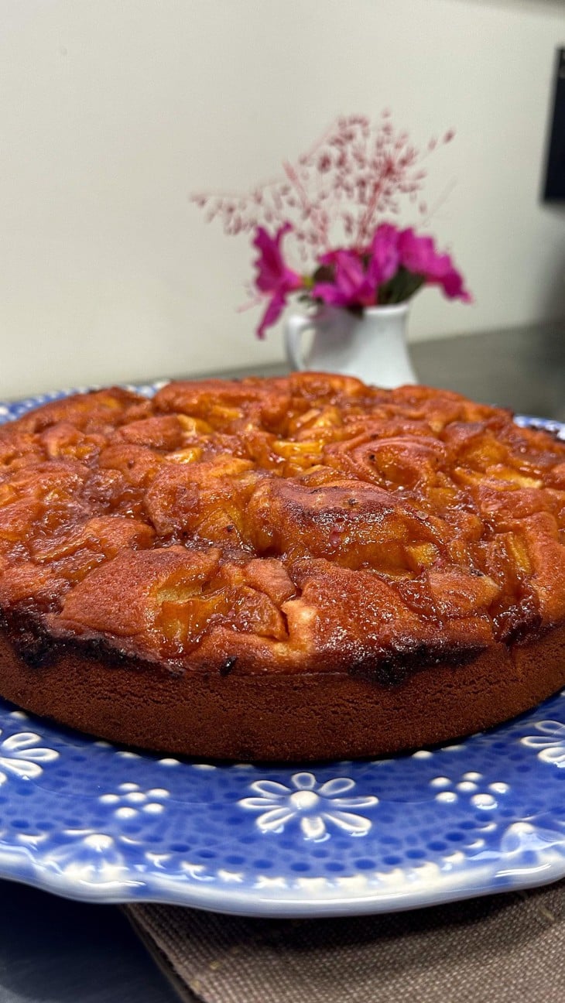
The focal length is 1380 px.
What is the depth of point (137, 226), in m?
0.937
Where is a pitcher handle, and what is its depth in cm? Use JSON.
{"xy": [295, 339], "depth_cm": 83.7}
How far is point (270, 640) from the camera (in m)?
0.521
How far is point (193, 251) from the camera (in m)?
0.977
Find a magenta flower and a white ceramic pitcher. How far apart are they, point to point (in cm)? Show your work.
Magenta flower: at (273, 275), depth: about 83.0 cm
White ceramic pitcher: at (354, 344), depth: about 82.4 cm
Offset across the image: about 6.5 cm
Depth offset = 83.0 - 82.4 = 0.6 cm
Total distance = sqrt(offset across the image^2 + depth offset^2) = sqrt(6.5^2 + 0.6^2) = 6.5 cm
